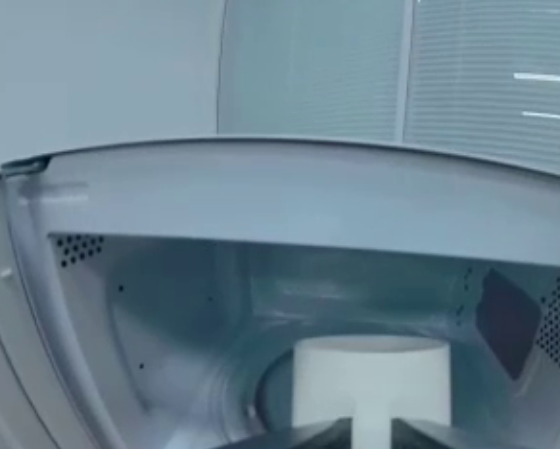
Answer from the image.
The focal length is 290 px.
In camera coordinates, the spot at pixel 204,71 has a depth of 1711 millimeters.
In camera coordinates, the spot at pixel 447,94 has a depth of 767 millimeters.
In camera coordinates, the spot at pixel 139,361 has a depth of 198 millimeters.
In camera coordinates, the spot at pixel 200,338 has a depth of 298 millimeters.
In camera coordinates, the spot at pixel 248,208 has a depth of 98 millimeters.
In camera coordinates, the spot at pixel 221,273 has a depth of 358 millimeters.
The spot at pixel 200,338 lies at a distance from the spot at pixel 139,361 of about 104 millimeters.
